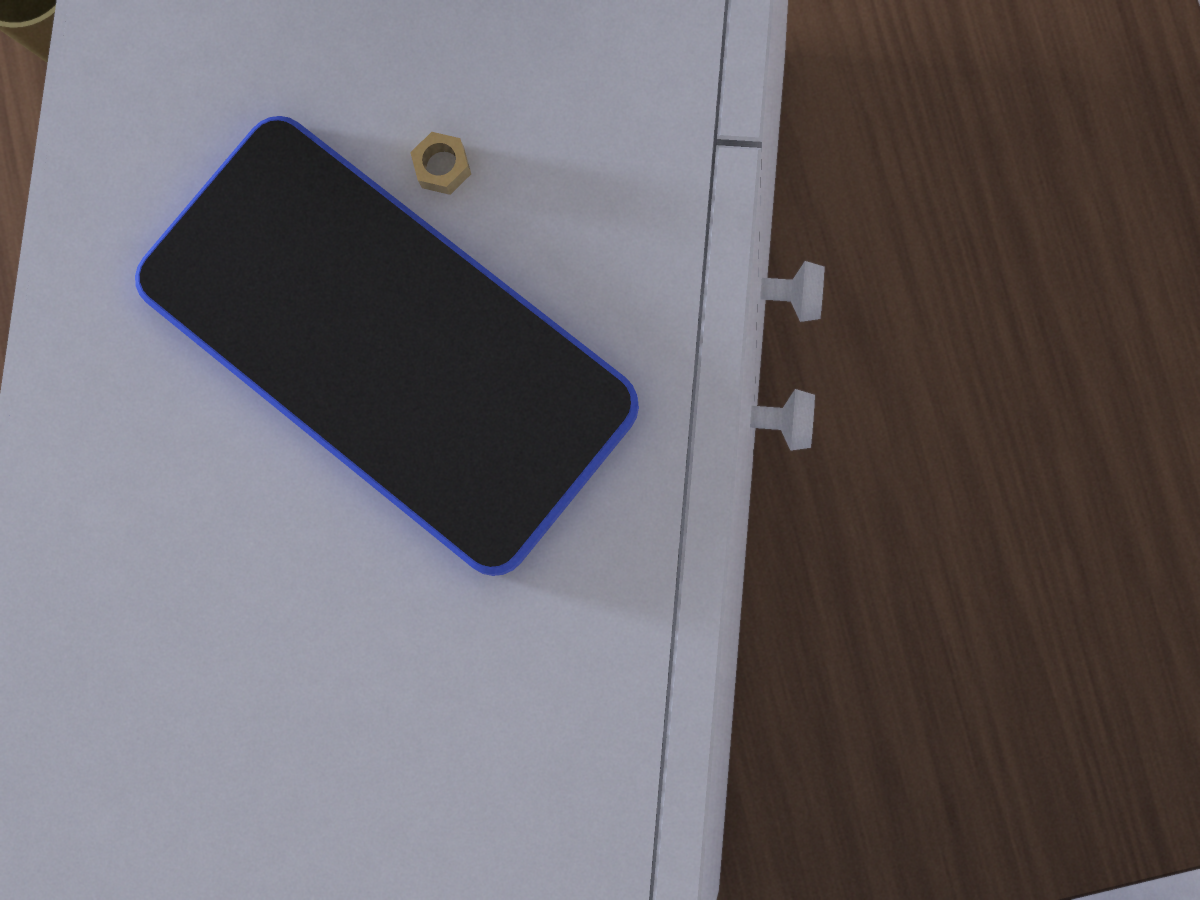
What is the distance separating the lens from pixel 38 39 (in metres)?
1.18

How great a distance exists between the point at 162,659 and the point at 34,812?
0.06m

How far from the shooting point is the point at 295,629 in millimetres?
590

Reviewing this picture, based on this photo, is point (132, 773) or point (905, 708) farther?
point (905, 708)

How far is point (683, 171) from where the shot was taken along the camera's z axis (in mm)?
605

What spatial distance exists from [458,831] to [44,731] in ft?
0.42

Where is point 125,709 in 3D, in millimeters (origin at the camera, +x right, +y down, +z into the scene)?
(-143, 78, 589)

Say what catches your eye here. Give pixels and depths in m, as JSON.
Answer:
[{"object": "phone", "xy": [388, 344], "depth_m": 0.594}]

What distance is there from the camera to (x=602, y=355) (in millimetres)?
597

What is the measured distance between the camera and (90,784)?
0.59m

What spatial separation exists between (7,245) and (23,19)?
0.14 meters

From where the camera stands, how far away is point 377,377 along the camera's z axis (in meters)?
0.59

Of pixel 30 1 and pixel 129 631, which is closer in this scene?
pixel 129 631

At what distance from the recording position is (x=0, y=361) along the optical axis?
48.38 inches

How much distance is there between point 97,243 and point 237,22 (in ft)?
0.27

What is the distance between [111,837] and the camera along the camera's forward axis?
22.95 inches

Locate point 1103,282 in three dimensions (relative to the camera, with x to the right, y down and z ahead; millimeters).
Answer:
(305, -101, 1187)
